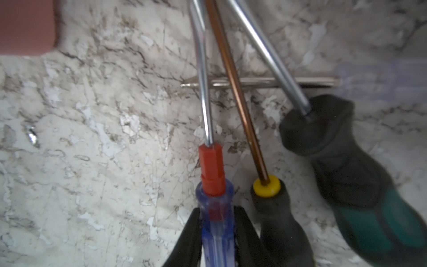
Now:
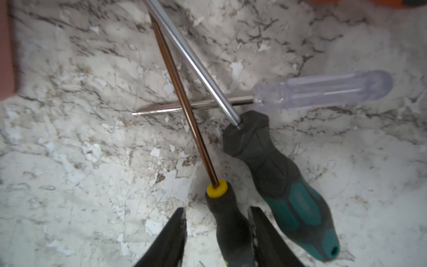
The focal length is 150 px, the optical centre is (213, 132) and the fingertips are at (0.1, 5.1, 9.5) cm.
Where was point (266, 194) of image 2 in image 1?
[346, 204]
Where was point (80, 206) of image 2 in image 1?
[112, 182]
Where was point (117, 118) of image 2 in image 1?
[161, 87]
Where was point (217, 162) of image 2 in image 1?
[270, 153]
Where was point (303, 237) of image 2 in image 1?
[399, 263]
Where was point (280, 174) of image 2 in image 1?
[371, 182]
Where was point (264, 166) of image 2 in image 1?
[346, 169]
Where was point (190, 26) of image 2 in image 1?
out of view
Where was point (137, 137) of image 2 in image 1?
[181, 112]
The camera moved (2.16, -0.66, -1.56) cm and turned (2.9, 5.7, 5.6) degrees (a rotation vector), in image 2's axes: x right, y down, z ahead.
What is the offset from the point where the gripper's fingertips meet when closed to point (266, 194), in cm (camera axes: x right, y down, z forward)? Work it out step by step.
Same point in image 1: (346, 204)
Lens distortion: small
Without the rotation = (346, 204) rotated by (-2.9, -5.7, -5.6) degrees = (330, 195)
Shift in x = 330 - 266 = 64 px
Pixels from centre = 330 - 213 = 117 px
Depth = (focal length * move right - pixels from centre * move ahead) / shift = (150 * 2.16 - 117 * (-1.56)) / 64 = (324 - (-182.52)) / 64 = 506.52 / 64 = 7.9 cm
Right of the camera ≈ 2.8 cm
Down from the camera ≈ 3.1 cm
Offset = (right, down, depth) - fingertips = (2.8, 3.1, 7.9) - (0.1, 5.1, 9.5) = (2.7, -2.0, -1.6) cm
Is that point where the fingertips would close? no
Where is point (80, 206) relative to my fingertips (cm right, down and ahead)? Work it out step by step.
Same point in image 1: (112, 182)
Lens distortion: small
Without the rotation = (112, 182) rotated by (-2.9, -5.7, -5.6) degrees = (93, 206)
Shift in x = 93 - 80 = 13 px
Pixels from centre = 93 - 213 = -120 px
Depth = (focal length * move right - pixels from centre * move ahead) / shift = (150 * 2.16 - (-120) * (-1.56)) / 13 = (324 - 187.2) / 13 = 136.8 / 13 = 10.5 cm
Right of the camera ≈ -9.4 cm
Down from the camera ≈ 4.8 cm
Offset = (right, down, depth) - fingertips = (-9.4, 4.8, 10.5) - (0.1, 5.1, 9.5) = (-9.5, -0.3, 1.0) cm
Is that point where the fingertips would close? no
